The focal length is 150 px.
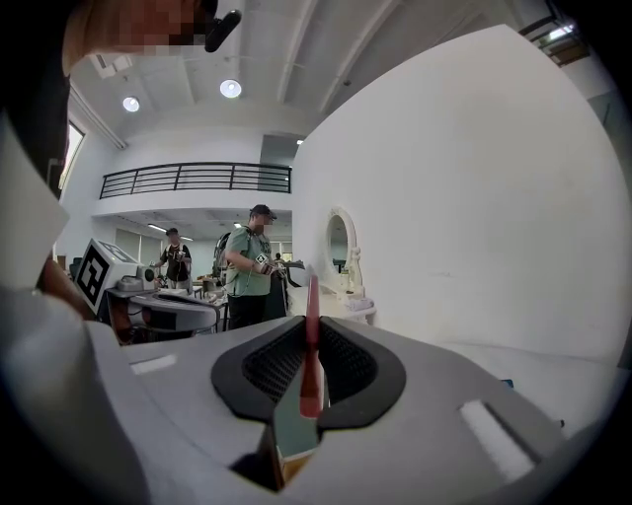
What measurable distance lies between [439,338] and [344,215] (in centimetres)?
108.1

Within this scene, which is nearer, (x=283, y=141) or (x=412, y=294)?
(x=412, y=294)

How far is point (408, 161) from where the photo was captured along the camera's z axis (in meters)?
0.673

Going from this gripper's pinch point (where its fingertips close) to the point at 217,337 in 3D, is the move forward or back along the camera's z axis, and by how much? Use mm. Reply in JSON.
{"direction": "back", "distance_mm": 45}

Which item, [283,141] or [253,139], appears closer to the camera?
[253,139]

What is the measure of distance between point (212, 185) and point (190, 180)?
69.0 centimetres

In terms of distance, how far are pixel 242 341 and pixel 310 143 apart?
291.9 centimetres

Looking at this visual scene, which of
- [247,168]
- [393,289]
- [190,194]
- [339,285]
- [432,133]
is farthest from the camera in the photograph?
[247,168]

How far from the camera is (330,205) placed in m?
1.598

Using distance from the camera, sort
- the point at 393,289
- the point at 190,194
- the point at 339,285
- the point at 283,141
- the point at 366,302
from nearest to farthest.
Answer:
the point at 393,289 < the point at 366,302 < the point at 339,285 < the point at 190,194 < the point at 283,141

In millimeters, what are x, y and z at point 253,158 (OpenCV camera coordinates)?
(-1728, -2495, 3578)

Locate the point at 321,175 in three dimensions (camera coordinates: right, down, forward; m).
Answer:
(0.074, -0.961, 1.833)

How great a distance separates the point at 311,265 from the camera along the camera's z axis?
2101 mm

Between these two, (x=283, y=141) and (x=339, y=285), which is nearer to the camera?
(x=339, y=285)

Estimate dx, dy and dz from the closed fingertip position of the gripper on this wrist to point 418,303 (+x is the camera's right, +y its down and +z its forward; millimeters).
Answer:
(525, 226, 535)

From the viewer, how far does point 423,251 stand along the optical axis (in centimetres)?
63.3

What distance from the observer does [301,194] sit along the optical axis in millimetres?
2751

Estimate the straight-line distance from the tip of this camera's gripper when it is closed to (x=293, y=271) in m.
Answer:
1.876

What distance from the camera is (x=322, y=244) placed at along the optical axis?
1.731m

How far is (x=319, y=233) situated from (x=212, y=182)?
3.309 meters

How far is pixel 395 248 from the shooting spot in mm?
798

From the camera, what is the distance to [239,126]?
3.437m

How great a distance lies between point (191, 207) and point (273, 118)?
3623 millimetres

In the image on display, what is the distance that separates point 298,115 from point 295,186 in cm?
306.0

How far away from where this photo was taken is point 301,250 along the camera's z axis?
8.754ft

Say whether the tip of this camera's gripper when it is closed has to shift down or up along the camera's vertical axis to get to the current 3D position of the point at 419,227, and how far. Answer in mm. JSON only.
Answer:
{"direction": "up", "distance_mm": 157}

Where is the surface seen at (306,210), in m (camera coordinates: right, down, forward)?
(-0.151, -0.624, 2.409)
